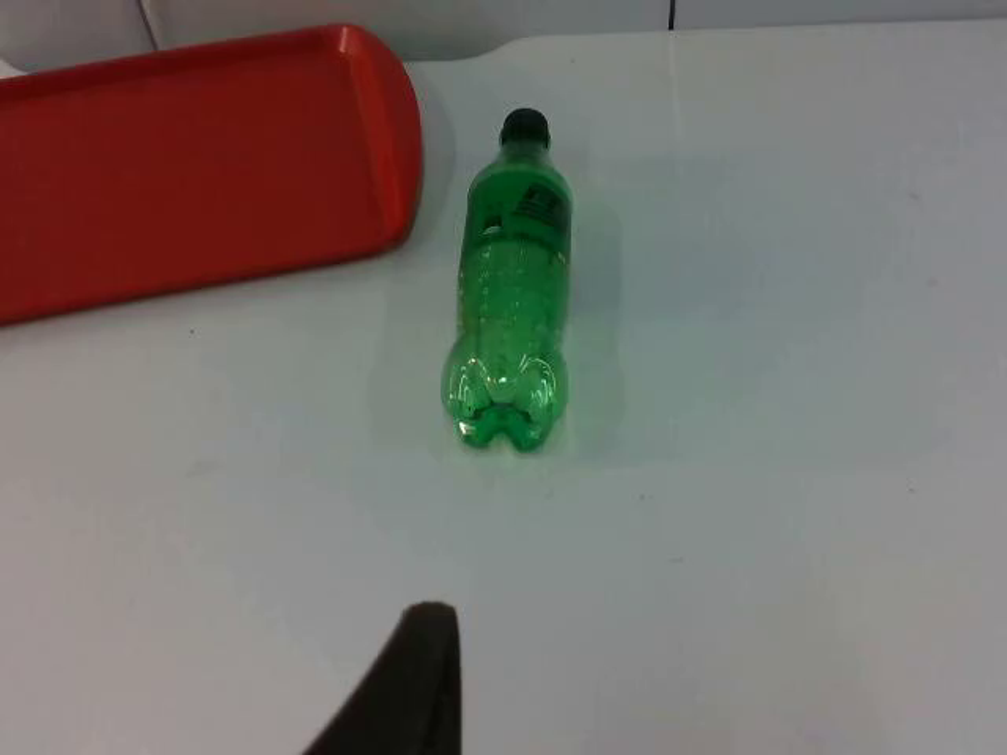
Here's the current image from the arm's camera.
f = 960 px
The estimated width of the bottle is 6 cm.
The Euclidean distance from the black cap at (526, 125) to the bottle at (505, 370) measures 21 cm.
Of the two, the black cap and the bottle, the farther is the black cap.
